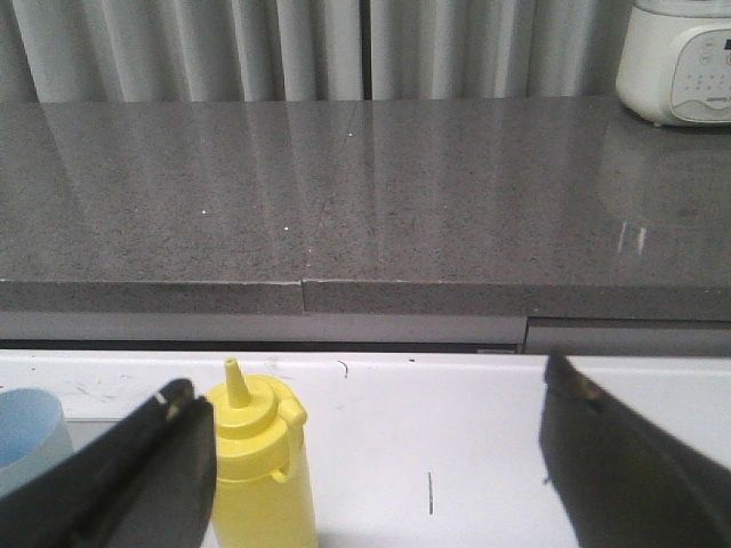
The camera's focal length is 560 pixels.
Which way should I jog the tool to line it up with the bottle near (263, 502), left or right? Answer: left
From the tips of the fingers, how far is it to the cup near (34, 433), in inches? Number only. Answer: 14.6
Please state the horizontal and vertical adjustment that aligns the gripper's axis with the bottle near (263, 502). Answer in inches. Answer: 2.3 to the left, 6.4 down
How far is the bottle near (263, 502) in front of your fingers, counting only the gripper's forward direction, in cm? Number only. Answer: 14.6
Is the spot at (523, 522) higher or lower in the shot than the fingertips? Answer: lower
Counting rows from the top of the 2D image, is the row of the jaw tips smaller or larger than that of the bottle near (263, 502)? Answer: smaller
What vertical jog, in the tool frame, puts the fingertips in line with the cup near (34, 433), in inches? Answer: 7.0 down
